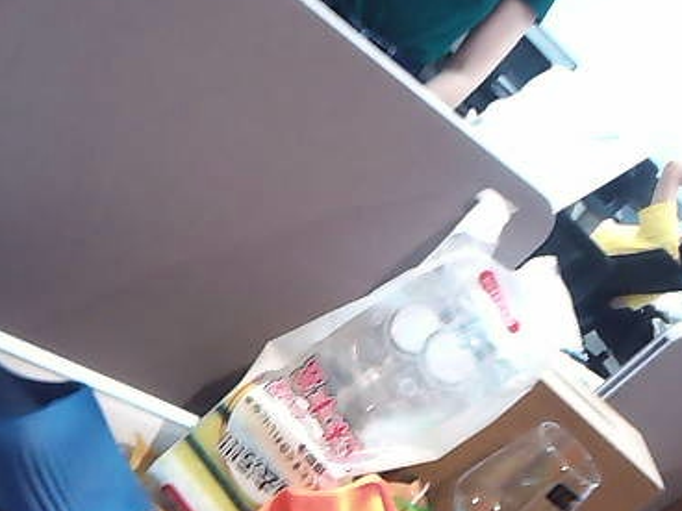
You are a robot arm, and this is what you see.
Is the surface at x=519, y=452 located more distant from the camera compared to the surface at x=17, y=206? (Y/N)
Y
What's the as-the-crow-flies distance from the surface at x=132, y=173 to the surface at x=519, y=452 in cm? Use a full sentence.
As the crow flies, the surface at x=132, y=173 to the surface at x=519, y=452 is 34.9 centimeters.
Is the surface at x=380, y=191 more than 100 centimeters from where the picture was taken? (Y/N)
N
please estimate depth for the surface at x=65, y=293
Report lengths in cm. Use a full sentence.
The surface at x=65, y=293 lies at roughly 60.1 centimeters from the camera.
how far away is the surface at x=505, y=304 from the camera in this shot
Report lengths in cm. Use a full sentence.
In this image, the depth of the surface at x=505, y=304 is roughly 61.1 centimeters.
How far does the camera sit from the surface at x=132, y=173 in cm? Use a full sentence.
The camera sees the surface at x=132, y=173 at a depth of 55.5 centimeters.
